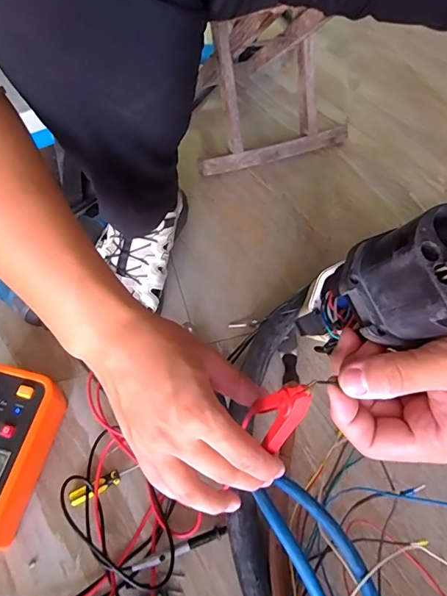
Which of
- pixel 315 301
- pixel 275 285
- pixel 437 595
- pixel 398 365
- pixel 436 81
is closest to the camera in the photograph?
pixel 398 365

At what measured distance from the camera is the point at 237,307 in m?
0.566

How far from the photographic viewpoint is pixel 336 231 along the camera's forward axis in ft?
2.142

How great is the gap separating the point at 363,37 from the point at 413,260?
0.948 meters

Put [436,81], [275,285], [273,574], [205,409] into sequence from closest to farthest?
[205,409], [273,574], [275,285], [436,81]

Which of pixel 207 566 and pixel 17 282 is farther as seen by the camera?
pixel 207 566

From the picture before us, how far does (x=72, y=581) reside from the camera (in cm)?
40.4

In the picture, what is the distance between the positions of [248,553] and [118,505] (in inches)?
5.51

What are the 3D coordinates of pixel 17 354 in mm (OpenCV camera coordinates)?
(-263, 72, 510)

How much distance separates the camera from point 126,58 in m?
0.218

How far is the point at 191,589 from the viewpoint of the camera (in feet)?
1.345

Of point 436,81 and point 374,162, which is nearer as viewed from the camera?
point 374,162

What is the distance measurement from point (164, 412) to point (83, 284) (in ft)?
0.313

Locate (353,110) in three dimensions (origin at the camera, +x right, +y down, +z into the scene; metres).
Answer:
(0.252, -0.369, 0.816)

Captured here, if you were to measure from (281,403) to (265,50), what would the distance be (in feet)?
2.199

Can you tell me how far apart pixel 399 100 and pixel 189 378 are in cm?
83.7

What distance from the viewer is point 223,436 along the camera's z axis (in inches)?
10.17

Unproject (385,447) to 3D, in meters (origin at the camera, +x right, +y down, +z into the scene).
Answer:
(0.087, 0.081, 0.240)

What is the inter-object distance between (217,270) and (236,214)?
0.369ft

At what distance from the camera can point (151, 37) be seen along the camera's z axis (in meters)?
0.213

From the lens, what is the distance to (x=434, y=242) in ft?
0.687

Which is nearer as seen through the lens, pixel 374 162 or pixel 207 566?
pixel 207 566

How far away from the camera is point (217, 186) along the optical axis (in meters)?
0.680
